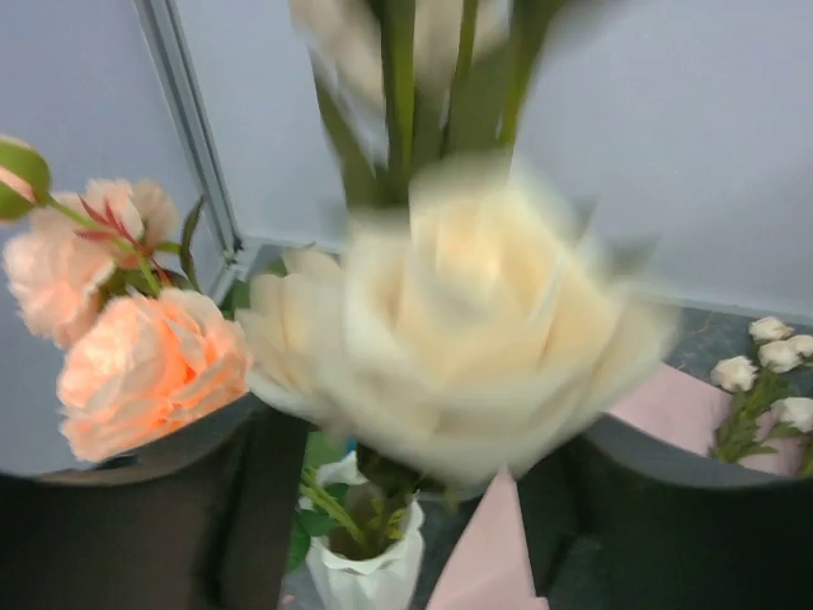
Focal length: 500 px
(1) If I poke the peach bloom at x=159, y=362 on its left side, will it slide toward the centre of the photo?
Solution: yes
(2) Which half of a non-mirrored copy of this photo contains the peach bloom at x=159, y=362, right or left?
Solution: left
